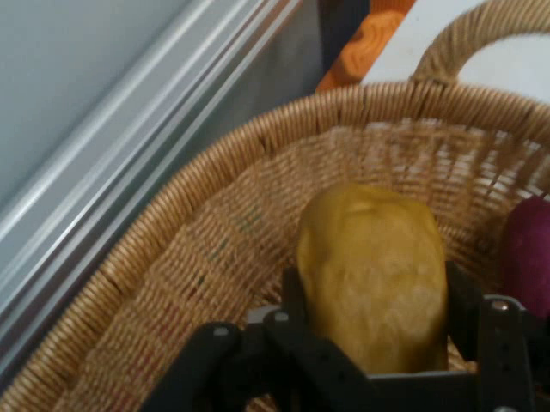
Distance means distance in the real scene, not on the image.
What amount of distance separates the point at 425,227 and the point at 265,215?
14.0 centimetres

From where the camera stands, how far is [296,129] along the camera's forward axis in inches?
11.82

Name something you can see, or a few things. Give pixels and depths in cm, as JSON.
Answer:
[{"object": "yellow-brown potato", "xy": [372, 275], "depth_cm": 15.6}]

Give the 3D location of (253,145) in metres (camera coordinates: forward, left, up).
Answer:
(0.298, 0.012, 0.035)

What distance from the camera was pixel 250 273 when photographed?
0.289 m

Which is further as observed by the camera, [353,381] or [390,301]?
[390,301]

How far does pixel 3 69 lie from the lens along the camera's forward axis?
366 millimetres

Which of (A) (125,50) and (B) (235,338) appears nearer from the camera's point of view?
(B) (235,338)

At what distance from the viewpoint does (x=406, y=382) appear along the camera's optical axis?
0.111 metres

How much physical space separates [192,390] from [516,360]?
0.216ft

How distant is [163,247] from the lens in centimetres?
28.9

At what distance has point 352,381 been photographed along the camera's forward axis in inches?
3.96

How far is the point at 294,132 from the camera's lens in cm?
30.1

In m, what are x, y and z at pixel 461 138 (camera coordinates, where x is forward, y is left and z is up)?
(0.284, -0.101, 0.036)

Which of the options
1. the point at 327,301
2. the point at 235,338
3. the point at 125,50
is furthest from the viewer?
the point at 125,50

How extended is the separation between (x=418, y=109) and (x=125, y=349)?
0.661ft

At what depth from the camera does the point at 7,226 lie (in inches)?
15.25

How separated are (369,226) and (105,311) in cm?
16.6
